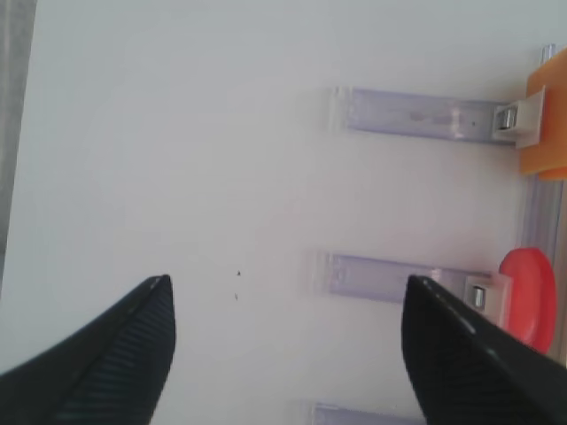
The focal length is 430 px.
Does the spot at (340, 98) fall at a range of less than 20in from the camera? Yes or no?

yes

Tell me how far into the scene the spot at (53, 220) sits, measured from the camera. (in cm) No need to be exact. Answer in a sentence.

The spot at (53, 220) lies at roughly 40cm from the camera.

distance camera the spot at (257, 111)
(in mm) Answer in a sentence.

The depth of the spot at (257, 111) is 381mm.

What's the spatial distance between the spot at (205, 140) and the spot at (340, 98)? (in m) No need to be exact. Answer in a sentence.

The Euclidean distance from the spot at (205, 140) to the spot at (340, 98) measures 0.12m.

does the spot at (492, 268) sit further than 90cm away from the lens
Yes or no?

no

